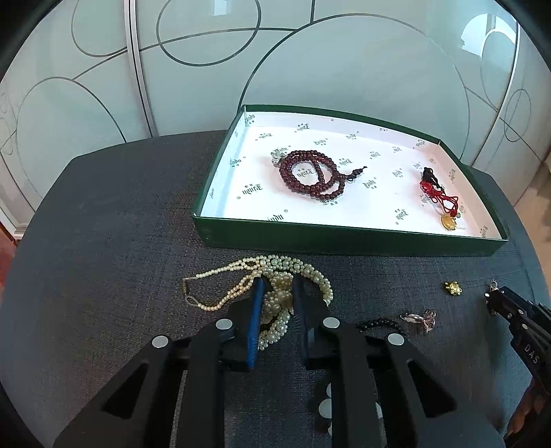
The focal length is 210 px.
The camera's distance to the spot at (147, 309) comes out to 12 centimetres.
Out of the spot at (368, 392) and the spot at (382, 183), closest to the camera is the spot at (368, 392).
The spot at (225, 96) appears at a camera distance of 27 centimetres.
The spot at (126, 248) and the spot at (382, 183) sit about 27 centimetres from each other.
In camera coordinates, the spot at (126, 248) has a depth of 15 centimetres.
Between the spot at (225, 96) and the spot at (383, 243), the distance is 30 centimetres.
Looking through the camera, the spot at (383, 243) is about 14 centimetres away.
